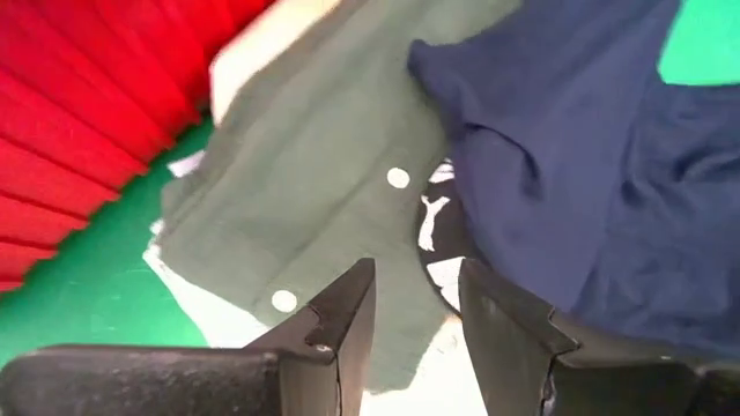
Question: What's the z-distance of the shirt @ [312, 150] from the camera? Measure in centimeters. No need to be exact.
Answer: 24cm

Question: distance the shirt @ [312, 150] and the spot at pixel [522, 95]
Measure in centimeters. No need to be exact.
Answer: 14cm

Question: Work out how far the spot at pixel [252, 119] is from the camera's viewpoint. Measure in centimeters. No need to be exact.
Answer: 25cm

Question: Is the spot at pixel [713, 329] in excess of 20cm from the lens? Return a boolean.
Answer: True

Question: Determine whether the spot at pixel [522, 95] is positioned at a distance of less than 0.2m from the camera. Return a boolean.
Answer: False

